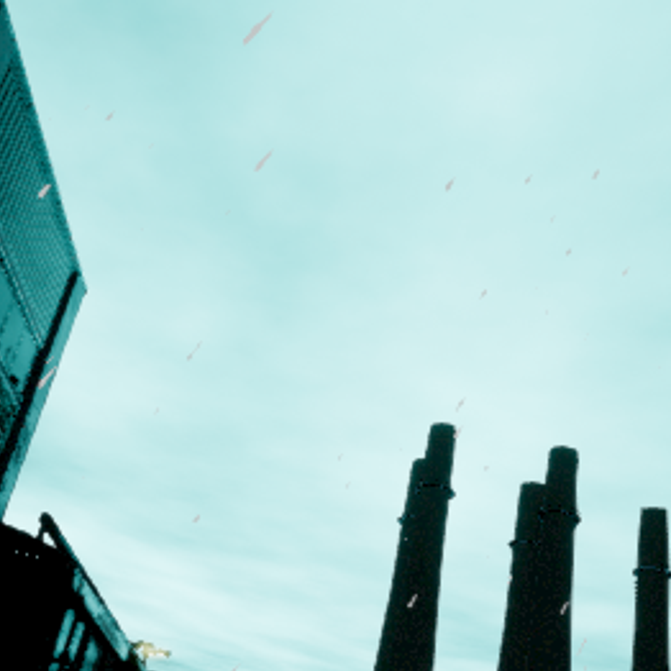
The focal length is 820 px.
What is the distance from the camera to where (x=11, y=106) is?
16.0 m

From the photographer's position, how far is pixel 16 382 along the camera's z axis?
61.8 ft

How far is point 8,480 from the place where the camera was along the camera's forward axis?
1841cm

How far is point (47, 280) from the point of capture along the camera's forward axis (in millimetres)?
19538
